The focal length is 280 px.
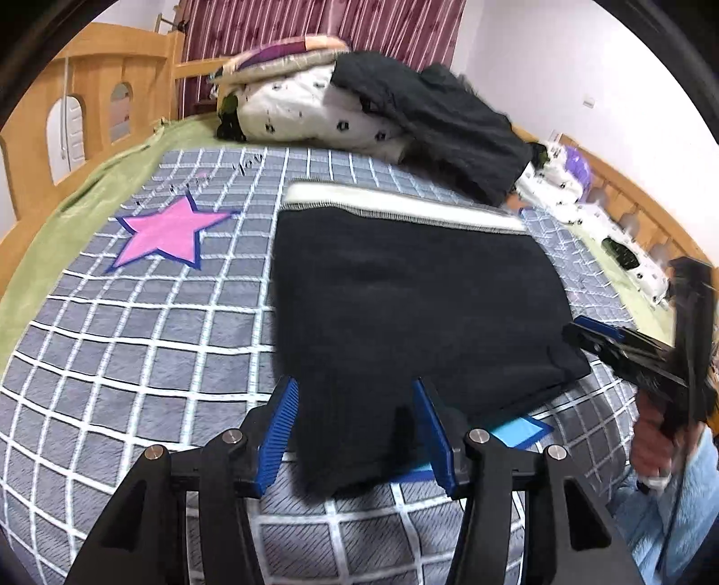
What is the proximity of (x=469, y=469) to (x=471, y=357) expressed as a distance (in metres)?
0.13

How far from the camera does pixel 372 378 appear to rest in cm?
15.6

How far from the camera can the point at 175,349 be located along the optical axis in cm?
17.4

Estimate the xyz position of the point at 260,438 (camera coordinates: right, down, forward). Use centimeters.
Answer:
(-2.9, 3.9, 7.7)

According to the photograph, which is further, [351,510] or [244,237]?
[244,237]

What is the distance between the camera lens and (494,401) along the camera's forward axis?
0.522 feet

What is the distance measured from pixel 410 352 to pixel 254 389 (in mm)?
105

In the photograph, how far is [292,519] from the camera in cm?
11.5

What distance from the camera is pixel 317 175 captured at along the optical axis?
17.25 inches

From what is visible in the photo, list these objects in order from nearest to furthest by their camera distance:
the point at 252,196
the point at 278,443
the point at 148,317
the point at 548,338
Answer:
the point at 278,443
the point at 148,317
the point at 548,338
the point at 252,196

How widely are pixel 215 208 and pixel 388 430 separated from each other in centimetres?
33.7

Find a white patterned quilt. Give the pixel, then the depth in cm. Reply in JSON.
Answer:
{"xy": [309, 108], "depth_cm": 46.1}

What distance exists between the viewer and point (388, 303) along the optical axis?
0.20 m

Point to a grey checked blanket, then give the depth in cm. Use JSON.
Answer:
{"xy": [135, 342], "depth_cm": 16.6}

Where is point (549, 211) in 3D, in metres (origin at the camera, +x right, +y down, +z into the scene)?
(0.686, -0.359, 0.751)

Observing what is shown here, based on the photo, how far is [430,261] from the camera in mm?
246

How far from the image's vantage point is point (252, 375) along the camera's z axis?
17.7 centimetres

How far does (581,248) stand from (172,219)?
0.86 m

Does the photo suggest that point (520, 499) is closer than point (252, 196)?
Yes

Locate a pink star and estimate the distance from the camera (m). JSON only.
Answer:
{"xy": [166, 235], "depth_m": 0.262}
